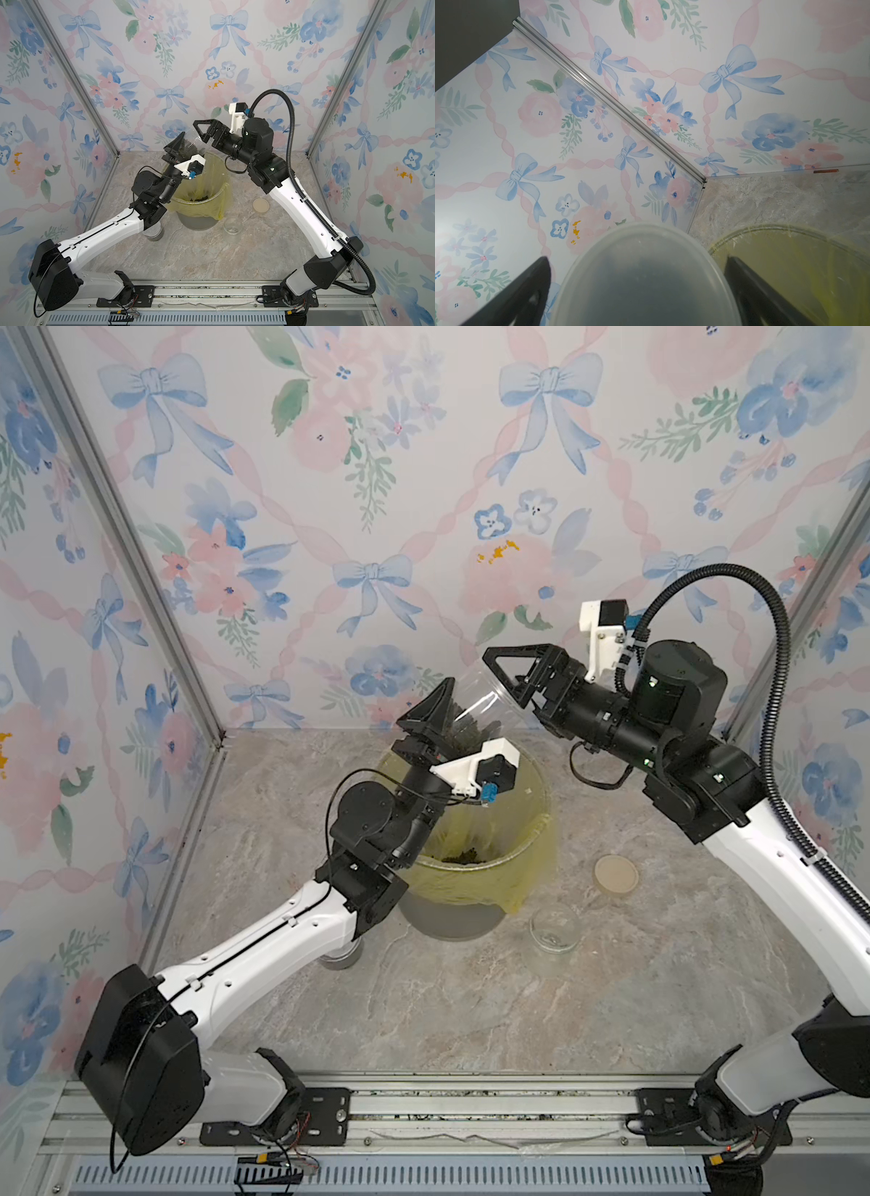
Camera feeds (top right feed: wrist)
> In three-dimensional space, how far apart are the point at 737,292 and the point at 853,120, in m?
The 3D distance between the point at 737,292 and the point at 853,120 comes to 0.534 m.
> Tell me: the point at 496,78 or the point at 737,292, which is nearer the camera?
Looking at the point at 496,78 and the point at 737,292, the camera sits closer to the point at 737,292.
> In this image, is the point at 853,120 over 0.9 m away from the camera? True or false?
False
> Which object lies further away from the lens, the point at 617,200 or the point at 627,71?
Of the pair the point at 617,200 and the point at 627,71, the one farther out is the point at 617,200.
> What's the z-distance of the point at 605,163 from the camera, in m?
The scene depth at the point at 605,163 is 0.696 m.
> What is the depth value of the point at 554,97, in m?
The scene depth at the point at 554,97 is 0.625 m.
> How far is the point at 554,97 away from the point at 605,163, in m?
The straight-line distance between the point at 554,97 and the point at 605,163 is 0.279 m.
